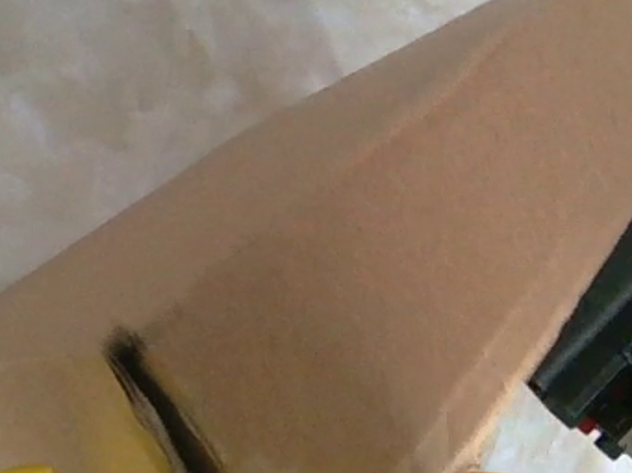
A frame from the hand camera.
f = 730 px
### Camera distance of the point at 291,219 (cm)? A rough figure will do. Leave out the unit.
9

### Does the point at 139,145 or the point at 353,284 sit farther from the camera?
point at 139,145

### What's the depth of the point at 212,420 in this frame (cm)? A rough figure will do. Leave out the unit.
8

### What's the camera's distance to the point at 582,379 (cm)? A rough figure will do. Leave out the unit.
20

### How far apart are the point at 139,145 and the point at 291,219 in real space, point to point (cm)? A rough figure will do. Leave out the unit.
17

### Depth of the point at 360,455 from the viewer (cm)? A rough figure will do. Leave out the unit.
9

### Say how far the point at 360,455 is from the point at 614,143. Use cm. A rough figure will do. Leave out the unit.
9

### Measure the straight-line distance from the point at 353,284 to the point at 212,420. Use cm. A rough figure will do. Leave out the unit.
3

